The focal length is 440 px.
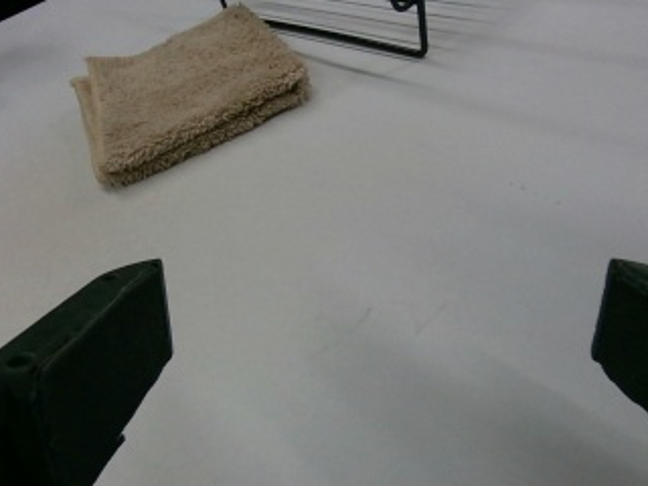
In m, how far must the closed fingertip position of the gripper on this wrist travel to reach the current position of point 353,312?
0.045

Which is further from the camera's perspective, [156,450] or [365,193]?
[365,193]

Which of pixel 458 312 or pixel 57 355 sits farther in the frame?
pixel 458 312

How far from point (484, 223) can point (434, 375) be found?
6.4 centimetres

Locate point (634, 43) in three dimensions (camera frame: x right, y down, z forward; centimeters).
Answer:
(15.8, -10.2, 21.6)

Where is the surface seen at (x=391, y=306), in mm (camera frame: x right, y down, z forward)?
(23, 22, 151)

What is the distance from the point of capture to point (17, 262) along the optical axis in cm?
21.8

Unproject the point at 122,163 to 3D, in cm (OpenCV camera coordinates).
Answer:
(-10.2, -4.1, 22.6)

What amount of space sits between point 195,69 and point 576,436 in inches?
10.59

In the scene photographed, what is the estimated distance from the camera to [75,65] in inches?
14.87

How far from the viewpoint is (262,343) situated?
0.153m

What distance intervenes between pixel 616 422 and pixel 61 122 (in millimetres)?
351

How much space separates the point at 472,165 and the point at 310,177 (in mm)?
73

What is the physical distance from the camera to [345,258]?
17.0cm

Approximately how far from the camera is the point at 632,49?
0.700 ft

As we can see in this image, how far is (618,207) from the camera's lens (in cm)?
15.4

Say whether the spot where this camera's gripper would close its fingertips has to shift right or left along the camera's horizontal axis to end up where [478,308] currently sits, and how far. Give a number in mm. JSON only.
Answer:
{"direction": "right", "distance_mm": 38}

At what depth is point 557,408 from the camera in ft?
0.384

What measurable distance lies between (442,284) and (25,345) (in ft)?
0.399

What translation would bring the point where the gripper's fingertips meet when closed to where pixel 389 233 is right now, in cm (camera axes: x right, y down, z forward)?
(1.3, -1.0, 6.0)

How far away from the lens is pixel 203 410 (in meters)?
0.142

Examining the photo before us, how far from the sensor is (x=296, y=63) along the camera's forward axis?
241 mm

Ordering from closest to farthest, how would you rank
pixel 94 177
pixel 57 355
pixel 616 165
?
1. pixel 57 355
2. pixel 616 165
3. pixel 94 177

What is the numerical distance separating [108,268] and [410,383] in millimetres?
142

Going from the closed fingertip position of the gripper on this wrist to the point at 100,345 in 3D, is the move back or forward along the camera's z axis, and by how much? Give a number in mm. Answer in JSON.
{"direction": "back", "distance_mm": 43}

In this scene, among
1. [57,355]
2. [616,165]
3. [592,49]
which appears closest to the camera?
[57,355]
